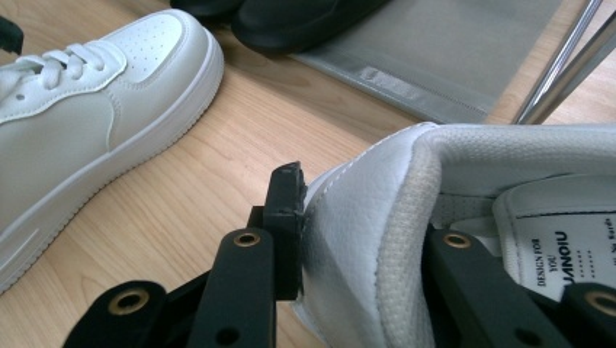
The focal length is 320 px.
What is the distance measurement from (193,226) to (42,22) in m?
0.352

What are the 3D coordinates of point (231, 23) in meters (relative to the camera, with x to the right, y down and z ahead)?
(-0.067, -0.134, 0.280)

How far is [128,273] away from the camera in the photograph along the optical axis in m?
0.211

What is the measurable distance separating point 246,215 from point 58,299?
0.443ft

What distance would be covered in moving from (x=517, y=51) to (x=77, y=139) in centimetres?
34.2

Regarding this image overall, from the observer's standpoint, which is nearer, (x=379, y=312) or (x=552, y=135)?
(x=379, y=312)

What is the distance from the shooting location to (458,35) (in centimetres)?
27.9

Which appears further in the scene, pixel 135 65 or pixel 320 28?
pixel 320 28

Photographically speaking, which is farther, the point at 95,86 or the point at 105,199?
the point at 105,199

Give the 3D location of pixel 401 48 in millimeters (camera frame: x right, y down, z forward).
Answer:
(83, -111, 278)

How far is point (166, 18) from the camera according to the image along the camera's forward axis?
25.0 centimetres

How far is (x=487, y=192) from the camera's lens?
131 millimetres

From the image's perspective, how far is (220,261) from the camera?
0.065m

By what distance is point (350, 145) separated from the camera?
0.790 ft

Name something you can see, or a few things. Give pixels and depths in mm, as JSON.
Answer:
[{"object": "heel wall", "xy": [363, 239], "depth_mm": 74}]

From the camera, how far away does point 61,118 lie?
7.64 inches

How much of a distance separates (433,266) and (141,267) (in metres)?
0.204

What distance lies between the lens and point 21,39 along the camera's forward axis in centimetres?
25.7
